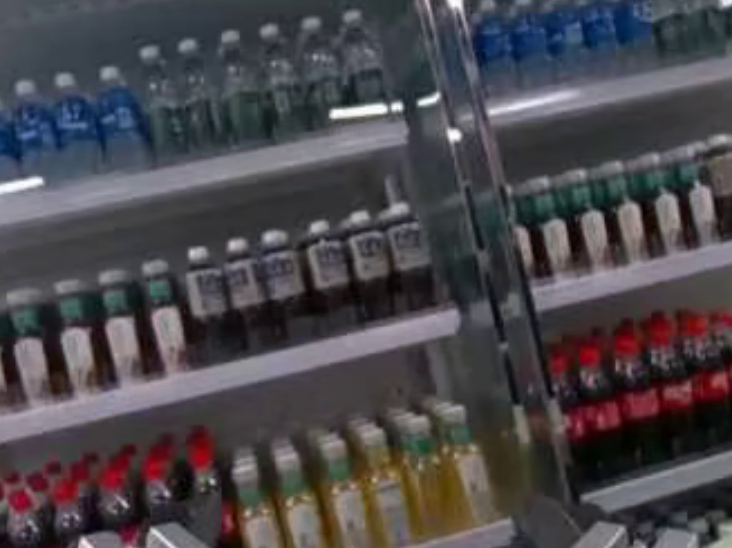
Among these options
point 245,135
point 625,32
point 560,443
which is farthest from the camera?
point 625,32

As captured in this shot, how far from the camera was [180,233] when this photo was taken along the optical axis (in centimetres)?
149.5

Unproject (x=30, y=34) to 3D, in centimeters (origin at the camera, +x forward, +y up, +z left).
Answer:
(144.1, 46.5, 65.7)

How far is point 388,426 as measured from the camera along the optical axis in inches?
51.14

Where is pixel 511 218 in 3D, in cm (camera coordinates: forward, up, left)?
(116.4, 8.4, -22.3)

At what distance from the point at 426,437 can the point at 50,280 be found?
0.837 metres

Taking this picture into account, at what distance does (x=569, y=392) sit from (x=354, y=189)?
56.1 centimetres

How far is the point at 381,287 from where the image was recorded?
1.289 meters

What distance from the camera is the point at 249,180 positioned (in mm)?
1305

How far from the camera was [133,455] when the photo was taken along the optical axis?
1.358 metres

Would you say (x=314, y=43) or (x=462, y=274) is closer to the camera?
(x=462, y=274)

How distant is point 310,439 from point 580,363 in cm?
49.9

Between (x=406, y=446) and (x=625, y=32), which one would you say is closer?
(x=406, y=446)

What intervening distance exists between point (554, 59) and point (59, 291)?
3.273 feet

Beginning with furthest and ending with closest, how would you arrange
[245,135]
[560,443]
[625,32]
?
1. [625,32]
2. [245,135]
3. [560,443]

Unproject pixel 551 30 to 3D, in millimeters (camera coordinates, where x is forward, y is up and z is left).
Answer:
(1454, 459, -349)

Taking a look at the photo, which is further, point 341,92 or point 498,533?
point 341,92

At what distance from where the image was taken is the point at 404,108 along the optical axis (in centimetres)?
130.6

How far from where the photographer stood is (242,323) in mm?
1231

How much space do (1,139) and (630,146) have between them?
131.2cm

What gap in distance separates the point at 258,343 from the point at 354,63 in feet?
1.758

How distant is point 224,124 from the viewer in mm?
1307

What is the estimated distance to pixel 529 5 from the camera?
57.06 inches
